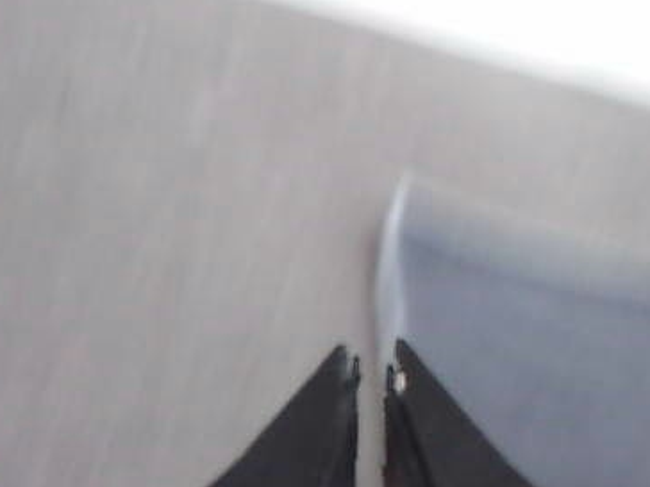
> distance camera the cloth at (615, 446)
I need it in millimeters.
361 millimeters.
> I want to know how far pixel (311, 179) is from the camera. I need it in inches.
18.7 inches.
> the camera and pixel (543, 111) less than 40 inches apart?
Yes.
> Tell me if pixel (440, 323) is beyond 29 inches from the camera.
No.
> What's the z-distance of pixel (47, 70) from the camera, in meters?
0.484 meters.
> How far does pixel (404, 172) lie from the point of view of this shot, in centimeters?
51.4 centimeters.
